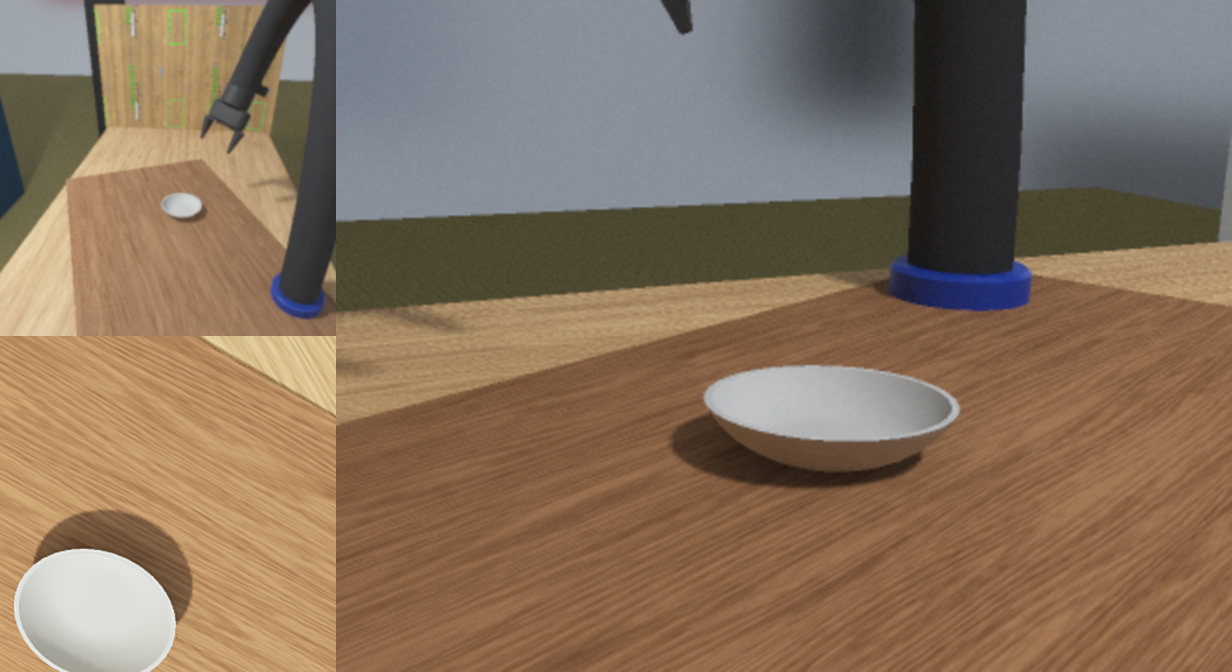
Q: How far back from the lens is pixel column 158, row 481? (in inches)
A: 11.7in
Q: How far into the scene is pixel column 94, row 666, counting from the camera? (in inches)
A: 13.3in
Q: Guess how far the bowl at column 95, row 616 is from the lens. (in inches)
A: 13.2in
Q: Which object lies further away from the lens, pixel column 96, row 345 or pixel column 166, row 626?
A: Pixel column 166, row 626
Q: Report the depth value at pixel column 228, row 439. (in inches)
A: 11.2in
Q: How far into the scene is pixel column 103, row 604, counting from the camera? (in inches)
A: 13.0in
Q: distance the bowl at column 95, row 616 and pixel column 94, row 666
(in inches)
A: 1.4in
Q: What's the depth to pixel column 225, row 515? (in inches)
A: 11.9in
